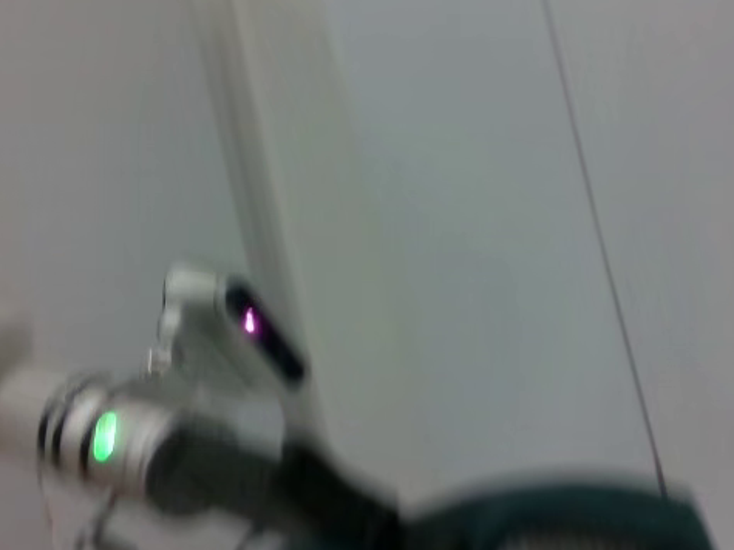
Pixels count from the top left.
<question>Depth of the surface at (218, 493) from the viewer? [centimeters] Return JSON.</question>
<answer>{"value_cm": 39.4}</answer>
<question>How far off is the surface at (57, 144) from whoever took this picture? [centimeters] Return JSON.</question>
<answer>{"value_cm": 140.2}</answer>
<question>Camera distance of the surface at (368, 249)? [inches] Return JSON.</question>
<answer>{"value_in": 41.9}</answer>
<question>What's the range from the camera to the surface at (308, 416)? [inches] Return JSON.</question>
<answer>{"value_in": 55.4}</answer>
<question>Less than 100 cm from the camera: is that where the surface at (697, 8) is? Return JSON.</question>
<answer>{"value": true}</answer>
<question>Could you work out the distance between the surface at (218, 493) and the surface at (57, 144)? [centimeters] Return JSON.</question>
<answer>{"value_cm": 111.9}</answer>
